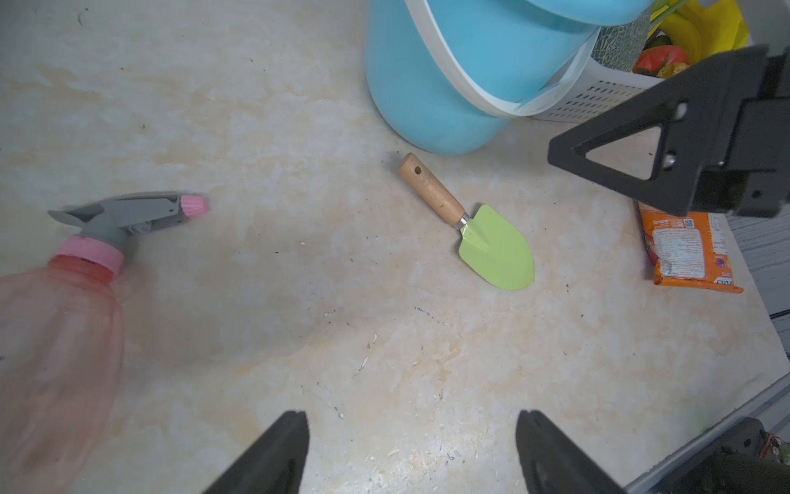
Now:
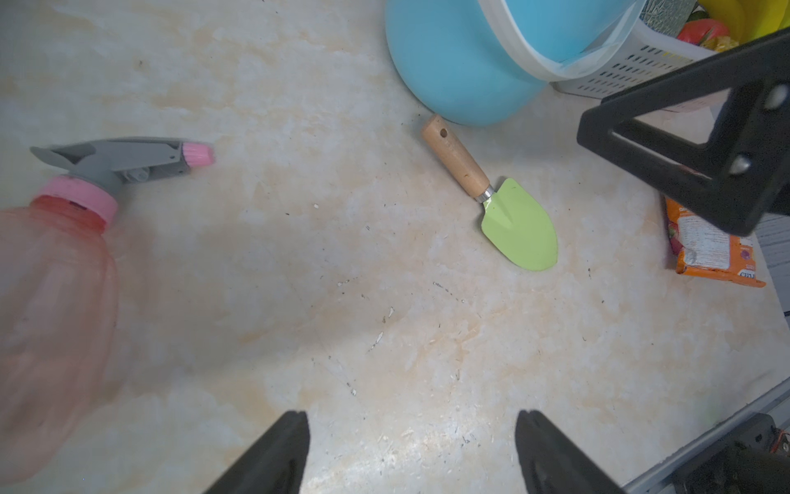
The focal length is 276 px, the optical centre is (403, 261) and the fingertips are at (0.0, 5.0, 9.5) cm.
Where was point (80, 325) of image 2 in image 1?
[91, 369]
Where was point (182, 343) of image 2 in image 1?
[181, 378]
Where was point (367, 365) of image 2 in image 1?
[353, 389]
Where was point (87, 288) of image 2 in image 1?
[96, 333]
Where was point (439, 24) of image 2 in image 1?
[407, 76]
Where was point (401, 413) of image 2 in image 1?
[387, 433]
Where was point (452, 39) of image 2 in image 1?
[419, 88]
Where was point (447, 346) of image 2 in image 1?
[430, 367]
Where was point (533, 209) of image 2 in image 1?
[509, 232]
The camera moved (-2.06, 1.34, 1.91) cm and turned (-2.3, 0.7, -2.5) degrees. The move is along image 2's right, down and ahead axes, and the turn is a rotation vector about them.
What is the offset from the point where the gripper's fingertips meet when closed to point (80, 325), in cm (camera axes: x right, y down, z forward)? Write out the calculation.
Same point in image 1: (91, 369)
Lens distortion: small, but non-square pixels can throw off triangulation
Depth ≈ 13.4 cm
Right of the camera ≈ -15.7 cm
Down from the camera ≈ 2.9 cm
From the fingertips = (right, down, depth) − fingertips = (-15.7, 2.9, 13.4) − (0.0, 5.0, 9.5) = (-15.7, -2.1, 3.9) cm
If I closed now, would that point be between the fingertips? no
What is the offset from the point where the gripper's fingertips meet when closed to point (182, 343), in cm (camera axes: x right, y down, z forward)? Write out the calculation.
Same point in image 1: (181, 378)
Lens distortion: small, but non-square pixels can throw off triangulation
Depth ≈ 18.1 cm
Right of the camera ≈ -14.6 cm
Down from the camera ≈ 5.1 cm
From the fingertips = (right, down, depth) − fingertips = (-14.6, 5.1, 18.1) − (0.0, 5.0, 9.5) = (-14.6, 0.1, 8.6) cm
If I closed now, would that point be between the fingertips? no
